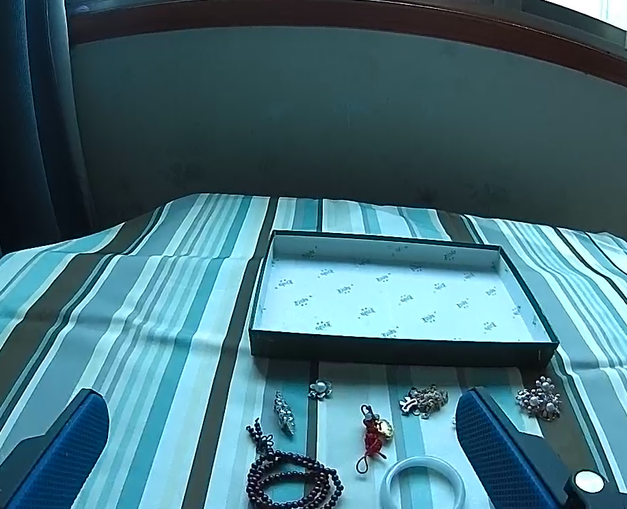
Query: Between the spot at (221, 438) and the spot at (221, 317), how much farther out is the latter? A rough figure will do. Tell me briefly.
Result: Around 5 inches, I think.
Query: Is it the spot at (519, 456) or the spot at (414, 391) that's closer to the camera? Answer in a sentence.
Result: The spot at (519, 456) is nearer the lens.
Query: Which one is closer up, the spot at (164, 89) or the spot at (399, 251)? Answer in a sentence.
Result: The spot at (399, 251) is closer.
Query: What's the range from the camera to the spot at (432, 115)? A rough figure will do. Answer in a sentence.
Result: The spot at (432, 115) sits about 36 inches away.
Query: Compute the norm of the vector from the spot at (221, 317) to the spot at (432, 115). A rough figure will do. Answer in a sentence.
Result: It's about 28 inches.
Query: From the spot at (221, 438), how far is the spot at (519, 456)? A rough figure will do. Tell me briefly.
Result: Roughly 11 inches in a straight line.
